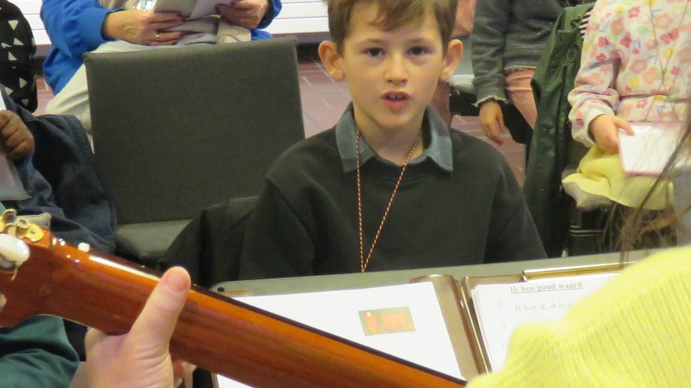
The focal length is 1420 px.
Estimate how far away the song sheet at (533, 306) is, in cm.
169.2
